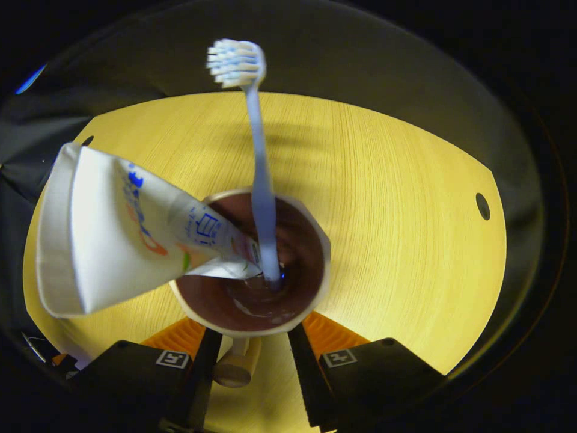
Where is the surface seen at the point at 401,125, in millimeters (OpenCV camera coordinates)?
(197, -168, 248)

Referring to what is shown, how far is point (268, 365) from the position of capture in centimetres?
13.6

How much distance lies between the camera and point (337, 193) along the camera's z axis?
198 millimetres

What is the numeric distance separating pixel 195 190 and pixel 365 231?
18.7cm

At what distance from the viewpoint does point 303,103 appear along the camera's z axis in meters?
0.248

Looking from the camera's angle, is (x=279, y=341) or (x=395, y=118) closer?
(x=279, y=341)

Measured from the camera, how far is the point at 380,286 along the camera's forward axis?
16.8cm

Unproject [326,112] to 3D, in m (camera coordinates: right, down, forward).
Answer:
(0.063, -0.171, 0.243)

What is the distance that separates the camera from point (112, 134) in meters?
0.230

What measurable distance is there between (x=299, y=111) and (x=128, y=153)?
0.894 feet

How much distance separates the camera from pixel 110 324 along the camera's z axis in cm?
12.5

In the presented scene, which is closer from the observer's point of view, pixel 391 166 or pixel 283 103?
pixel 391 166

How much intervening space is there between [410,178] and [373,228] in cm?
10.4

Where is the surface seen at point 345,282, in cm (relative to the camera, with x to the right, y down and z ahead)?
(5.7, 7.0, 16.8)

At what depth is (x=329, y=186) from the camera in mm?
201

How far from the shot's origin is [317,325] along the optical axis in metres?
0.102

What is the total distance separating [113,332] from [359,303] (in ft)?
0.978

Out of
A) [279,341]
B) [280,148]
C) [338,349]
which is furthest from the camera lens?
[280,148]

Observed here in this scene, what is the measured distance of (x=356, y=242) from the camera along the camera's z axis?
7.17 inches

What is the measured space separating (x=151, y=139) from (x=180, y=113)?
71 mm

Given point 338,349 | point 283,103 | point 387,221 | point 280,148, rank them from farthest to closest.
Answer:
point 283,103, point 280,148, point 387,221, point 338,349

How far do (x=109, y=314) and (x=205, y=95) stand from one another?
0.418 m

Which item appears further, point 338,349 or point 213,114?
point 213,114
